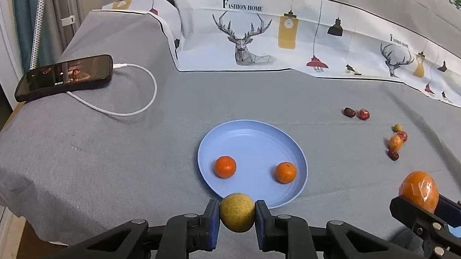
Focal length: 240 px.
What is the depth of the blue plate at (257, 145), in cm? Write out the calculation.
Actual size ≈ 19.9 cm
Edges: (198, 149), (307, 174)
Size in the image = √((307 − 198)² + (174 − 149)²) = 112 px
Depth = focal length × actual size ÷ size in the image = 240 × 19.9 ÷ 112 = 42.6 cm
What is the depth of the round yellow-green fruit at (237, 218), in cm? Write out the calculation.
Actual size ≈ 2.2 cm
Edges: (237, 193), (237, 232)
Size in the image = 232 − 193 = 39 px
Depth = focal length × actual size ÷ size in the image = 240 × 2.2 ÷ 39 = 13.5 cm
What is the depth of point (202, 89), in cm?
56.6
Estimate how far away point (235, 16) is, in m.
0.661
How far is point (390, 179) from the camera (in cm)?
46.5
